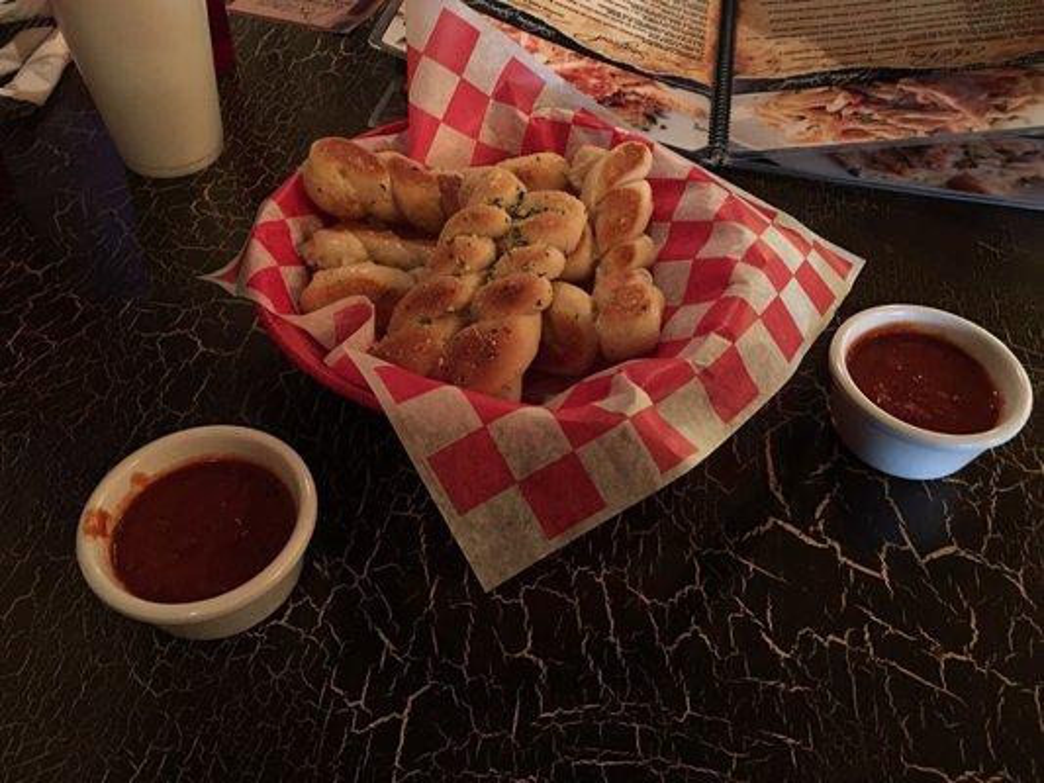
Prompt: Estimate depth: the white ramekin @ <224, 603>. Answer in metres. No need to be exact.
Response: approximately 0.42 metres

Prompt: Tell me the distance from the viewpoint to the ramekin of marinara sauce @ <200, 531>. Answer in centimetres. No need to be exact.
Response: approximately 44 centimetres

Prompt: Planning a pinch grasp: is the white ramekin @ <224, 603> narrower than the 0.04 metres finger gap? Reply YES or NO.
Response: NO

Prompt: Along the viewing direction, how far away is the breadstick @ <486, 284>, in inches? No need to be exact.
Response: approximately 20 inches

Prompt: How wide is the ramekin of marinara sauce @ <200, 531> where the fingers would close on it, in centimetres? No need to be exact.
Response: approximately 8 centimetres

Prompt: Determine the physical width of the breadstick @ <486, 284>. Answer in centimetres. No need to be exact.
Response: approximately 5 centimetres

